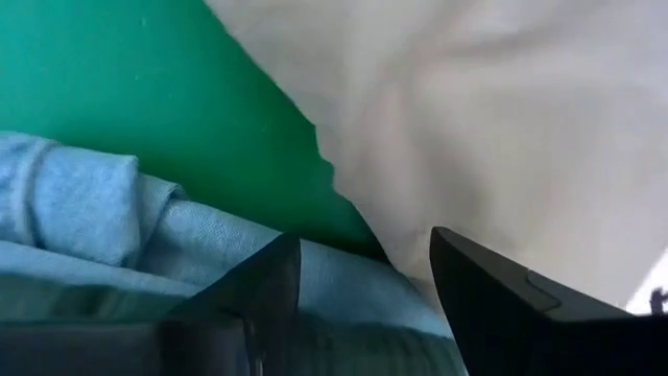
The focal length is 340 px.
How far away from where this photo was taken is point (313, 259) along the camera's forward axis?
0.123 m

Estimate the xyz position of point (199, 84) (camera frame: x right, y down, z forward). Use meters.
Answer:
(-0.050, -0.039, 0.127)

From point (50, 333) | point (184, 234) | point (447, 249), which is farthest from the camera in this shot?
point (184, 234)

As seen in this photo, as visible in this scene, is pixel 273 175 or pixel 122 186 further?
pixel 273 175

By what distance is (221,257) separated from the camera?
122mm

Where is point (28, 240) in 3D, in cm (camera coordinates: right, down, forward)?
(-8.9, 1.5, 9.8)

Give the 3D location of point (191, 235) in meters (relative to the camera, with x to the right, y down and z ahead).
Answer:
(-0.050, 0.016, 0.120)

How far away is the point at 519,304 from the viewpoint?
0.200 ft

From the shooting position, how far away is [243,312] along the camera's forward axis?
2.25 inches

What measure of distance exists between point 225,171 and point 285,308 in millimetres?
77

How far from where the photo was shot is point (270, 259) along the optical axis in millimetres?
79

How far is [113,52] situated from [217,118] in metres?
0.041

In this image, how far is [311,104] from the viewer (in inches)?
5.14

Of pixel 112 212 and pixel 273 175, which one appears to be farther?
pixel 273 175

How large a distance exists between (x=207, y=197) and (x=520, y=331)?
11.8 cm

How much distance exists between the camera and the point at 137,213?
0.369ft

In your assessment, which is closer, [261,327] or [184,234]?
[261,327]

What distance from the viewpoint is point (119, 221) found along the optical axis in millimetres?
105

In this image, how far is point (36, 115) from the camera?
0.119m

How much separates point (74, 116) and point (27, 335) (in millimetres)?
113

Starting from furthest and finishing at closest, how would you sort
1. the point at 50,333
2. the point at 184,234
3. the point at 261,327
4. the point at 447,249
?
the point at 184,234, the point at 447,249, the point at 261,327, the point at 50,333

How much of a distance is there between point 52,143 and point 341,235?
111mm
